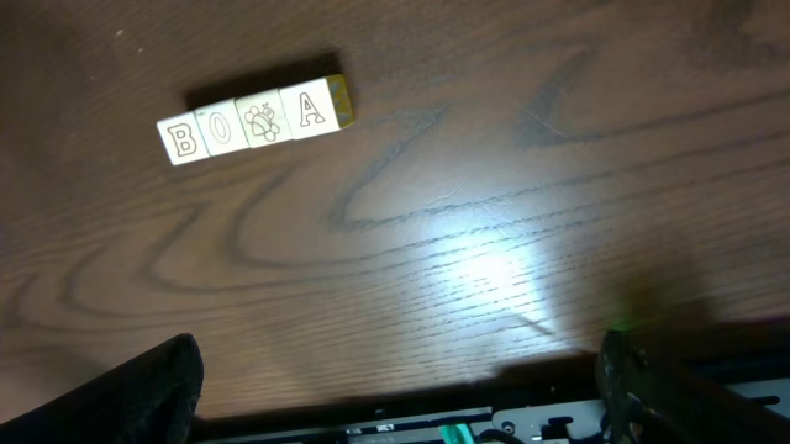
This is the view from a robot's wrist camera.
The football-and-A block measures 3 cm across.
